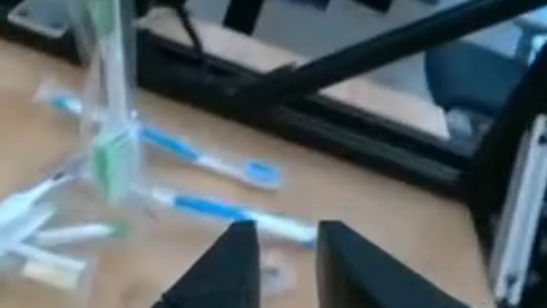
- How far away does point (224, 222) sit from the point where this was shot? Measure in millimetres.
- 437 millimetres
- Checking: how far is point (385, 88) from my camera right now? Measure in millimetres.
- 701 millimetres
- Point (429, 209) is further than point (2, 255) by how much? Measure in millimetres.
- 205 millimetres
- Estimate depth: point (412, 44). Measure in millimetres.
- 488 millimetres
- distance from camera to point (190, 196)? Measure in millimetres.
- 446 millimetres
- Checking: how far is point (266, 270) from my camera right now? Measure in millimetres.
- 415 millimetres
- Find the real distance, not the image one, between point (2, 255) and point (224, 222). Measure in millimetres.
- 153 millimetres
